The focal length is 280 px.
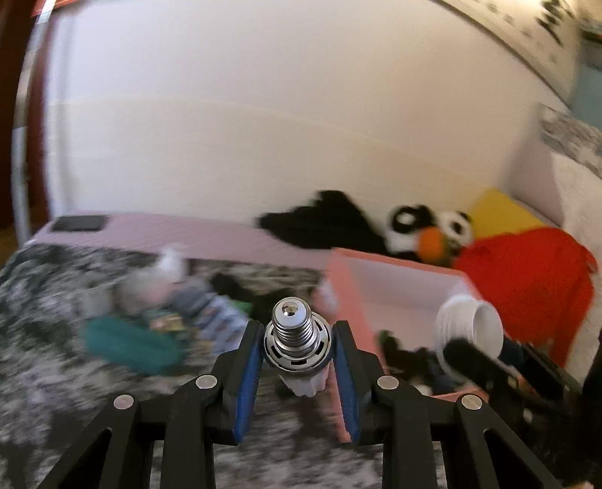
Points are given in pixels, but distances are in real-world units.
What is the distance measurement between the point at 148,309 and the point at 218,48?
629mm

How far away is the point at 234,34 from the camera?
1.756 feet

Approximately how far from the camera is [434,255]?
68.6 cm

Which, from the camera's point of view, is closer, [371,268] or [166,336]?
[166,336]

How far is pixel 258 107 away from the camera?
65.3cm

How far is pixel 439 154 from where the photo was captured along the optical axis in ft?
2.53

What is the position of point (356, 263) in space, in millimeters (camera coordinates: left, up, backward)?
(-104, -19, -514)

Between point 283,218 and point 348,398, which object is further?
point 283,218

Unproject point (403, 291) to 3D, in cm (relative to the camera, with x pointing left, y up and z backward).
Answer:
(-22.1, -8.3, -57.5)

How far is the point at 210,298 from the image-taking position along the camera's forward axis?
0.45m

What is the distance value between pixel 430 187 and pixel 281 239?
51.8 centimetres

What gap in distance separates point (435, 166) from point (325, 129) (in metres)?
0.38

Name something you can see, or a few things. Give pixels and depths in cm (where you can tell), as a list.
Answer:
- pink open box (395, 285): 56.2 cm
- speckled black-and-white worktop (49, 338)
- red plush toy (526, 278): 51.2 cm

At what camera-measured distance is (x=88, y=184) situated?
67.7 centimetres

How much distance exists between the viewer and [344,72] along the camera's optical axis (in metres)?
0.62

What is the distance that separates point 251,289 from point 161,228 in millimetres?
300

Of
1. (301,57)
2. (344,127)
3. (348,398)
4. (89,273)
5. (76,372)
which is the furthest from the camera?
(344,127)

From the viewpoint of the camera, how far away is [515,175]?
2.605ft
